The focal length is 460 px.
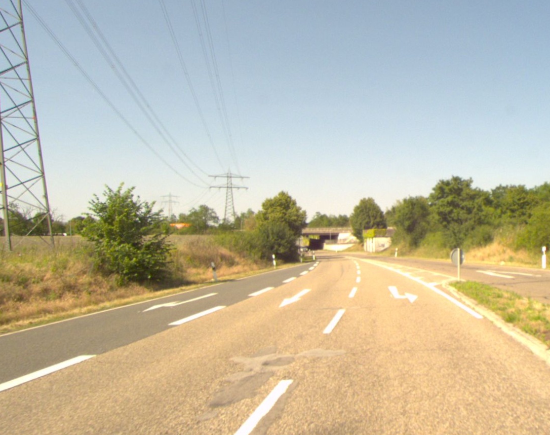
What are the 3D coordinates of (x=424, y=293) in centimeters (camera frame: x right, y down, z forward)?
(507, 255, 1473)

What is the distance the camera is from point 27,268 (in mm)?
19150

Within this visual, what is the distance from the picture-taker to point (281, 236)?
4768 centimetres

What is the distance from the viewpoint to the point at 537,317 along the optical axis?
8.18 metres

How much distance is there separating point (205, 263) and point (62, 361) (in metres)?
24.8

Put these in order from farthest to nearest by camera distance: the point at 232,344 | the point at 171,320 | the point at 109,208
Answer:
the point at 109,208 → the point at 171,320 → the point at 232,344

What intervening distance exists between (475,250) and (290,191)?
2655cm

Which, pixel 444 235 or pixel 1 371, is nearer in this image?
pixel 1 371

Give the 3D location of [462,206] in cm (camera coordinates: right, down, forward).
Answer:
(1950, -126, 4463)

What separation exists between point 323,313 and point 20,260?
47.1 feet

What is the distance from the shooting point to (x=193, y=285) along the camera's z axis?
25360 millimetres

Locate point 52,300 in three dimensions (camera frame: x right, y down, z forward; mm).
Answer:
(-6947, 2812, 17415)

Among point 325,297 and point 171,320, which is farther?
point 325,297

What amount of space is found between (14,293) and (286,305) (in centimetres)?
868

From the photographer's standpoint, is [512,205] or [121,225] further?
[512,205]

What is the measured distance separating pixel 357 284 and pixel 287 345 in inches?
466

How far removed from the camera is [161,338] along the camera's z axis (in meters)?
10.00

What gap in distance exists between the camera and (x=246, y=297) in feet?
55.6

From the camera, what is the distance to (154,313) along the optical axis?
14310mm

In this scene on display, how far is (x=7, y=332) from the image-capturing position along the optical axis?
12.0 meters

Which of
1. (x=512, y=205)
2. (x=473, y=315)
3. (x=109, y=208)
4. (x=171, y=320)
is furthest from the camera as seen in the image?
(x=512, y=205)

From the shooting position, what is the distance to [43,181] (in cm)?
3905

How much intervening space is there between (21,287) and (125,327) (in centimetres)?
760
